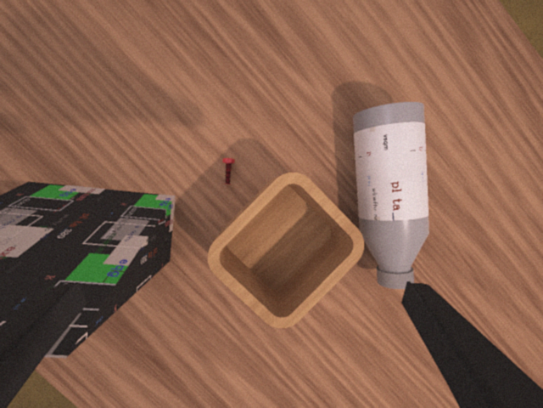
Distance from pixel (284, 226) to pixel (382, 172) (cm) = 9.5
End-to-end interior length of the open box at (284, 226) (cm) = 8.0
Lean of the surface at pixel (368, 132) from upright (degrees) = 31
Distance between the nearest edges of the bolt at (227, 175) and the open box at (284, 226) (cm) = 2.3
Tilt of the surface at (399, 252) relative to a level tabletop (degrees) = 31
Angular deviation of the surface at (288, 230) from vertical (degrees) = 90
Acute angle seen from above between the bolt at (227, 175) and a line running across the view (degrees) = 87
